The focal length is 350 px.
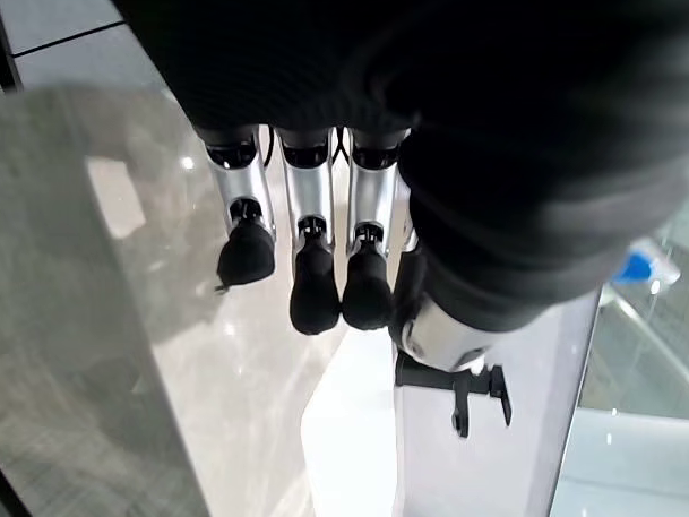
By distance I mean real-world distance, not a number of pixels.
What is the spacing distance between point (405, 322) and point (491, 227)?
67mm

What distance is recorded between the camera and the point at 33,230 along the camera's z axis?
12.8cm

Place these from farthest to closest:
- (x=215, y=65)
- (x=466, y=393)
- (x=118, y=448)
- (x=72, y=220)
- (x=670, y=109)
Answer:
(x=466, y=393), (x=118, y=448), (x=72, y=220), (x=215, y=65), (x=670, y=109)

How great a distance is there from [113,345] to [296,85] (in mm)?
123

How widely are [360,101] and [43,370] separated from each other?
178 millimetres

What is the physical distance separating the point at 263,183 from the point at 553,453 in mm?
898

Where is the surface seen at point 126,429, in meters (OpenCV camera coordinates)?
(-0.096, 0.076, 0.154)

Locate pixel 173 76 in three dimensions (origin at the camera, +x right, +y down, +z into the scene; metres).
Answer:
(-0.033, -0.035, 0.073)

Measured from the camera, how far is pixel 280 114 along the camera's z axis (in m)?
0.08

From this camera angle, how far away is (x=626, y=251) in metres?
0.07

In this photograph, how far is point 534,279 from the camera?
0.07m

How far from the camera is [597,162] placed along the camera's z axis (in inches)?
1.96

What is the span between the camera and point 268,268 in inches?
5.25

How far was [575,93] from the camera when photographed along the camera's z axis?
4.6 centimetres

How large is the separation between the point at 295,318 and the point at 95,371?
0.293ft

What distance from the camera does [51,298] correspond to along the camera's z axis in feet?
0.45

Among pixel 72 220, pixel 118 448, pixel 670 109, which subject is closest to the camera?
pixel 670 109

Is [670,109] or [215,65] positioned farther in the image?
[215,65]

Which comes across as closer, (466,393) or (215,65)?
(215,65)

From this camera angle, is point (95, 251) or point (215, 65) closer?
point (215, 65)

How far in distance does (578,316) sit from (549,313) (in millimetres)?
49

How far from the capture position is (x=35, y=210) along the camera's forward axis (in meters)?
0.12

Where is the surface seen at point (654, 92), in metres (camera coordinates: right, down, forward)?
(0.037, -0.020, 0.043)
